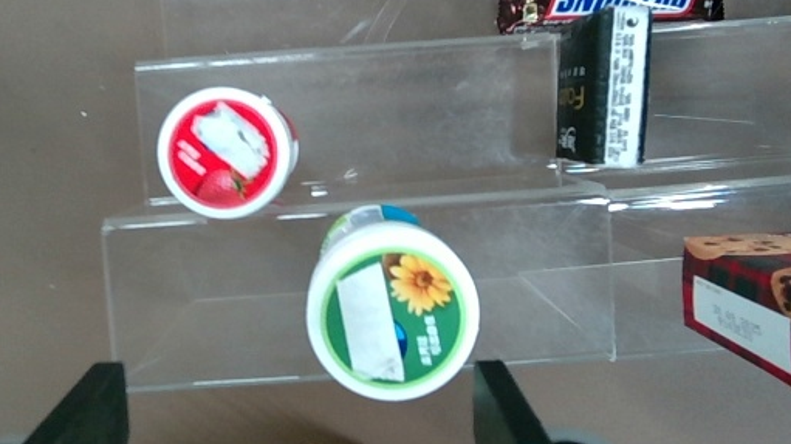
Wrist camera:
To close the gap between the green gum at pixel x=395, y=310 and the red-lidded canister at pixel x=226, y=147 by moving only the green gum at pixel x=395, y=310, which way should the arm slide it in the image, left or right? -> Left.
If you scatter-plot the objects' pixel coordinates on matplotlib's default y-up axes without inverting them, which of the red-lidded canister at pixel x=226, y=147 or the green gum at pixel x=395, y=310 is plotted lower? -> The red-lidded canister.
Does moving the red-lidded canister at pixel x=226, y=147 rightward, as the camera sees it, eat into the gap between it and the green gum at pixel x=395, y=310? -> Yes.
